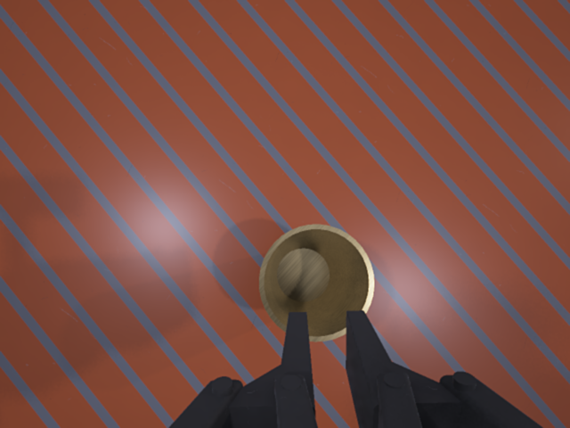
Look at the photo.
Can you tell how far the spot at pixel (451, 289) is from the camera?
It's about 31.6 cm away.

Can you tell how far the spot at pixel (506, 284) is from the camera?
It's about 31.9 cm away.

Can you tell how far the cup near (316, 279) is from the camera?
It's about 30.7 cm away.

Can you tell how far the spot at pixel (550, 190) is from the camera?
It's about 33.0 cm away.

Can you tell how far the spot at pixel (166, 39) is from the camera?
It's about 32.6 cm away.

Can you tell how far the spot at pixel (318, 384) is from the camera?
It's about 30.2 cm away.

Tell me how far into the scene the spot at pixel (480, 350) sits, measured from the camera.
That's 31.2 cm.

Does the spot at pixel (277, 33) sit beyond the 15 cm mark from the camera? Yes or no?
yes

